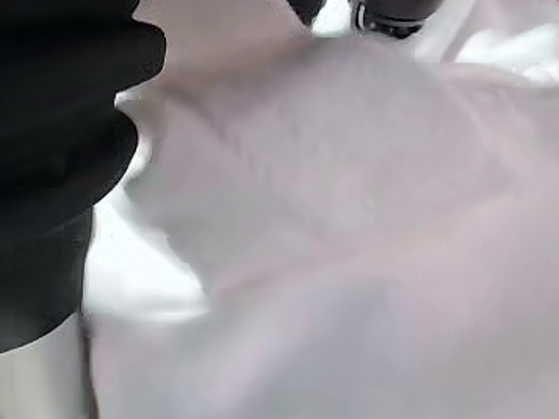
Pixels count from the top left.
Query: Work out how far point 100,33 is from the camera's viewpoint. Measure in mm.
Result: Roughly 71mm
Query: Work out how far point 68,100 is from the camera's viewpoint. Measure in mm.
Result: Roughly 65mm
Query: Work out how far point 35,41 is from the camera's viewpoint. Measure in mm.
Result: Roughly 51mm
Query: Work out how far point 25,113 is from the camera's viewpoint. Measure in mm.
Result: Roughly 53mm
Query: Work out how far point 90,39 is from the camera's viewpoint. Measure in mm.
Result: Roughly 69mm
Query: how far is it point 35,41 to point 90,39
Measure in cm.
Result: Roughly 1.9cm
